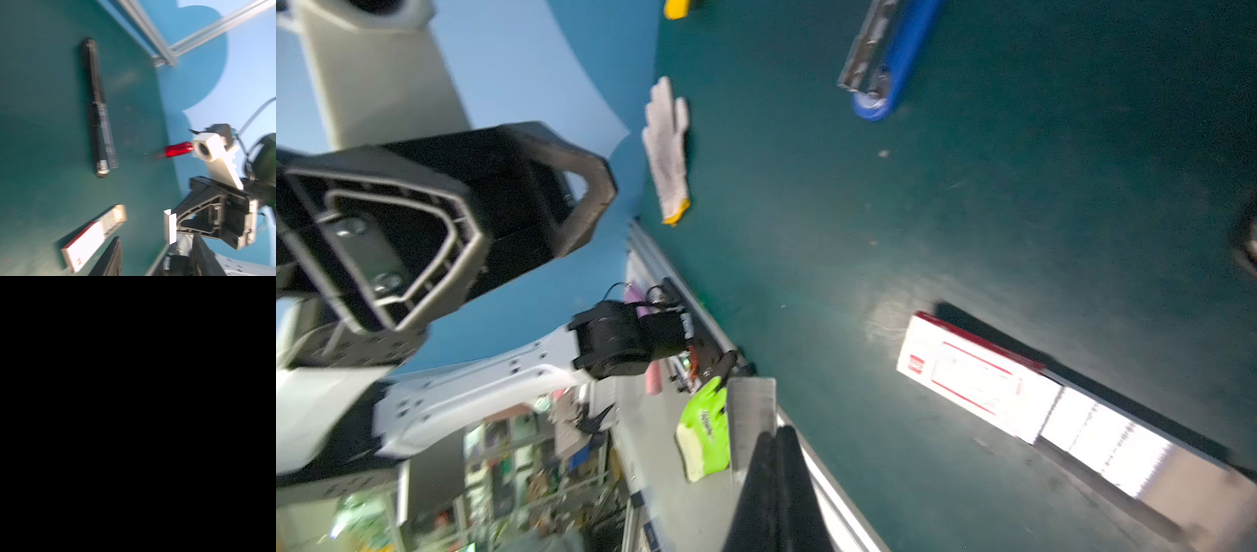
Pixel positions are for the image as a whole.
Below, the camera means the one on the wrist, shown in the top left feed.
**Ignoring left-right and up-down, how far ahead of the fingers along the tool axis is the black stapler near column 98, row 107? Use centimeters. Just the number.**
25.8

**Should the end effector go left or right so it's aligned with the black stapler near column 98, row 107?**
left

